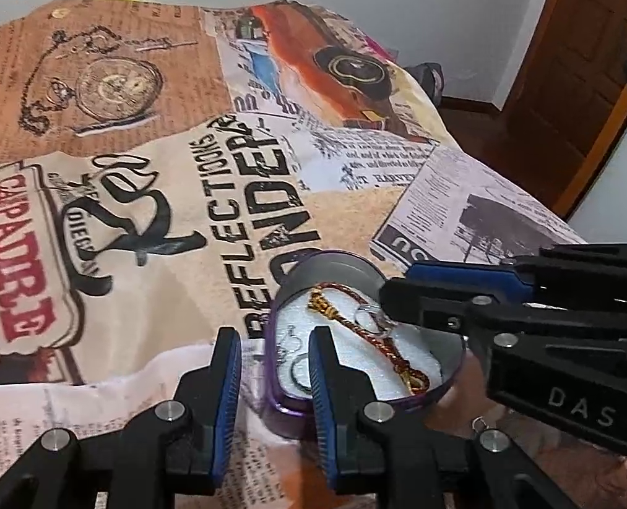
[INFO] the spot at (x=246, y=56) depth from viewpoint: 21.6 inches
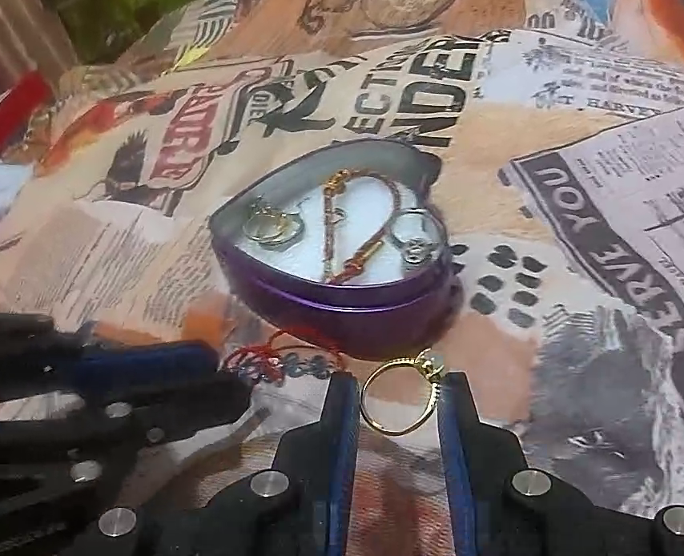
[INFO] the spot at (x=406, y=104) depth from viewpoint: 11.7 inches
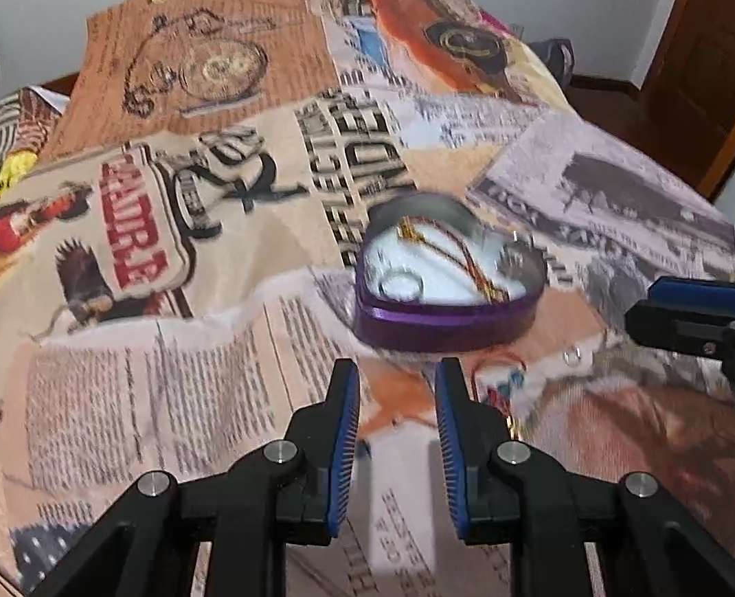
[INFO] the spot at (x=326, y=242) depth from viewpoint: 9.7 inches
